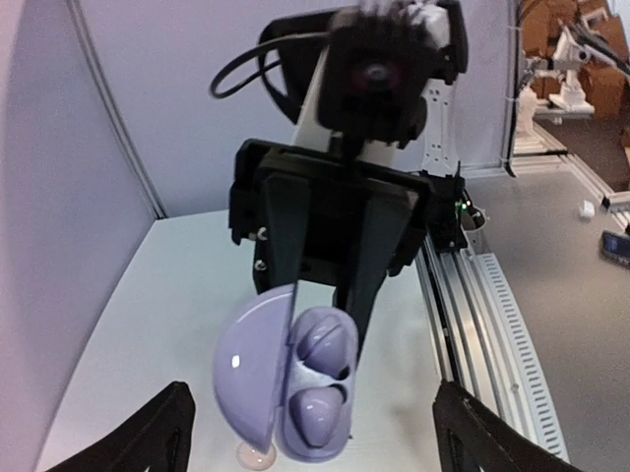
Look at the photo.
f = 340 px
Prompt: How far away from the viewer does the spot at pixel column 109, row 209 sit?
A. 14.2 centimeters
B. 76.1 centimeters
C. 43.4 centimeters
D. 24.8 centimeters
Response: B. 76.1 centimeters

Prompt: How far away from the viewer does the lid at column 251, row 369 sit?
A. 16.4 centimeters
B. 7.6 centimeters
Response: B. 7.6 centimeters

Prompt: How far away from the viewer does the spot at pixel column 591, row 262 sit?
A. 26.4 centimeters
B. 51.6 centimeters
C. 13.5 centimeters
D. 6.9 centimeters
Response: B. 51.6 centimeters

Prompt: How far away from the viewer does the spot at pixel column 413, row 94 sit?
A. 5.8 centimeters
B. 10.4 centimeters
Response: B. 10.4 centimeters

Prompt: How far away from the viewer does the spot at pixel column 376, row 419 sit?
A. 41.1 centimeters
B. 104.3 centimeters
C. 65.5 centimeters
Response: A. 41.1 centimeters

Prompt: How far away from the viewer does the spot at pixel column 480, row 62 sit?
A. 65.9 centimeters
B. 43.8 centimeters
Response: A. 65.9 centimeters

